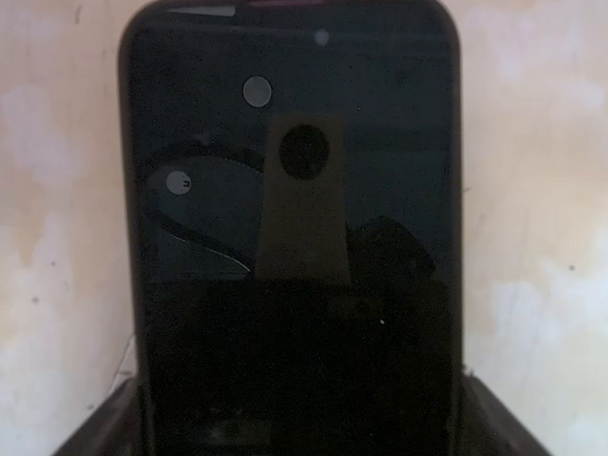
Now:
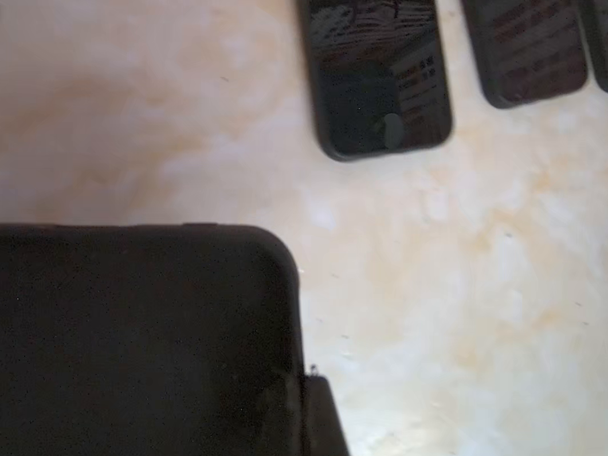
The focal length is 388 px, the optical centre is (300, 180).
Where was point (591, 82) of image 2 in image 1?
out of view
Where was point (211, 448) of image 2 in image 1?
moved
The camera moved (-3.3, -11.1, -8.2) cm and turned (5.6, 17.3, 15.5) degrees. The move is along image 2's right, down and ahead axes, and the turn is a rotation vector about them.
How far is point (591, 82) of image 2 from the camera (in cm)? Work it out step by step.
In image 1: out of view, so can't triangulate
Estimated depth ≈ 24.3 cm
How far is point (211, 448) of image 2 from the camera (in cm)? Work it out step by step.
In image 1: it moved, so can't triangulate
Estimated depth ≈ 9.6 cm
